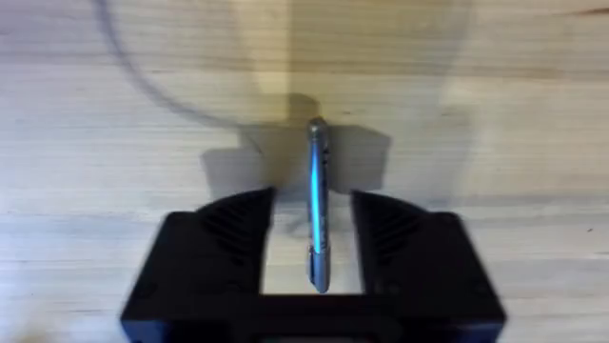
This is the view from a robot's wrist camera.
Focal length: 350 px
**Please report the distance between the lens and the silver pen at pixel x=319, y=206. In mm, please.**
about 206 mm

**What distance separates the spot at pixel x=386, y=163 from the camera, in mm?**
about 203 mm

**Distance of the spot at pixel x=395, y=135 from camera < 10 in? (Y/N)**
Y

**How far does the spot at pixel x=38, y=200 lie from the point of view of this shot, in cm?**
about 20.1 cm

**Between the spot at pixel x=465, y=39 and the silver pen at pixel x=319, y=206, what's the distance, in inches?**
about 4.5 in

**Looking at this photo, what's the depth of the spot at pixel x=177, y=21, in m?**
about 0.148 m

